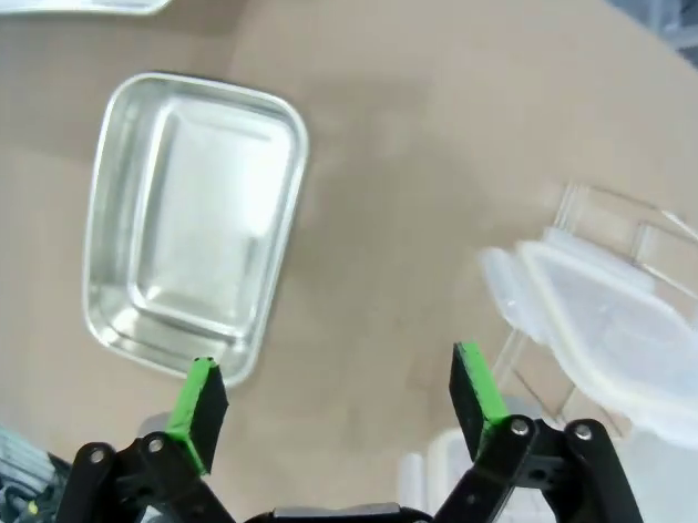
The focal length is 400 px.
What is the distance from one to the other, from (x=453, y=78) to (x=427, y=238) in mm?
123

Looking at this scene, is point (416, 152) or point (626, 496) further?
point (416, 152)

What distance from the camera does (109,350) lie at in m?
0.308

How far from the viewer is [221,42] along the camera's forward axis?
26.2cm

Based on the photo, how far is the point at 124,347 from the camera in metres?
0.305

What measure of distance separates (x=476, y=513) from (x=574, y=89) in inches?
12.66

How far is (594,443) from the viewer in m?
0.080

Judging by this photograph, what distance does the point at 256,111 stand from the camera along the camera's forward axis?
0.890ft

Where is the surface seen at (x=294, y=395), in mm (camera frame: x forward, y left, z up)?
(315, 45, -109)

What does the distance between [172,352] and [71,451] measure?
212mm

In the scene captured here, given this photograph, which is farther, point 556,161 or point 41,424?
point 41,424

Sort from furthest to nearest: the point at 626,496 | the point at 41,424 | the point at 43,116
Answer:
1. the point at 41,424
2. the point at 43,116
3. the point at 626,496

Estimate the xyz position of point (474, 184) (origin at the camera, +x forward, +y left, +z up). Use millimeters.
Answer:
(286, -93, 57)

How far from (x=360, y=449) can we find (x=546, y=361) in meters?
0.181

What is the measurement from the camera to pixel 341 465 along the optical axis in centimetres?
33.1

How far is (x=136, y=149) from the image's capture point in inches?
10.84

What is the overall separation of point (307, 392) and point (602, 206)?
0.955ft

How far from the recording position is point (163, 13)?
25.5 centimetres

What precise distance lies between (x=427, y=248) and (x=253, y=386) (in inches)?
6.98

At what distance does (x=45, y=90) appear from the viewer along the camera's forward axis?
0.862 ft

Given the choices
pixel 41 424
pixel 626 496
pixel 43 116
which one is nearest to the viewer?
pixel 626 496

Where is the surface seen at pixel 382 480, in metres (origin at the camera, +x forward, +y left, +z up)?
(0.335, -0.031, -0.203)
